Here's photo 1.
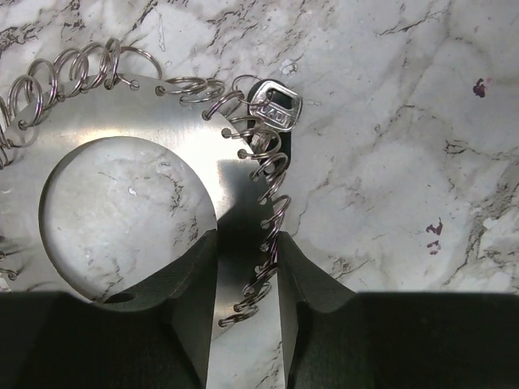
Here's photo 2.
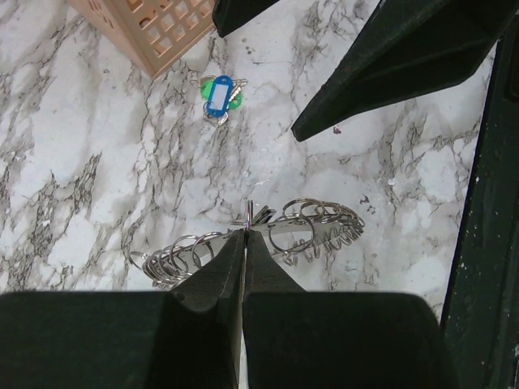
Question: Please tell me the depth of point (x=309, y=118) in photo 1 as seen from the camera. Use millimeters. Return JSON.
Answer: {"value_mm": 162}

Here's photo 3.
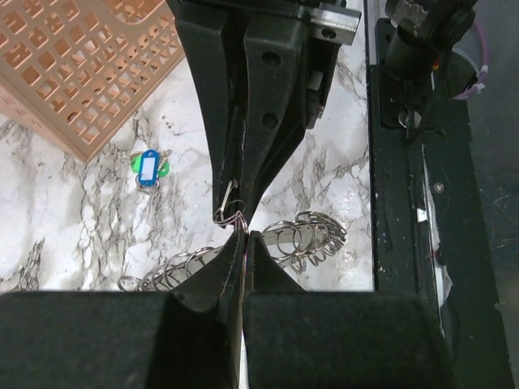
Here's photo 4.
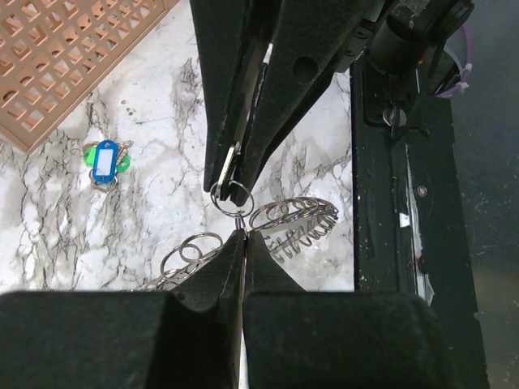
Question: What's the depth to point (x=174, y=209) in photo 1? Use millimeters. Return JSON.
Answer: {"value_mm": 162}

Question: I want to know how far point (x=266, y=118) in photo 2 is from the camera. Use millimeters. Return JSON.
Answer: {"value_mm": 342}

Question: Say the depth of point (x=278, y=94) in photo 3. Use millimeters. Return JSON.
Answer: {"value_mm": 136}

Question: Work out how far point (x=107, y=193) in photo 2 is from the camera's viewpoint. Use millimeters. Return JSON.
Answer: {"value_mm": 333}

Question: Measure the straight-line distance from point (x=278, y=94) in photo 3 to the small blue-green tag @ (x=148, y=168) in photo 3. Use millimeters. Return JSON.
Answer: {"value_mm": 292}

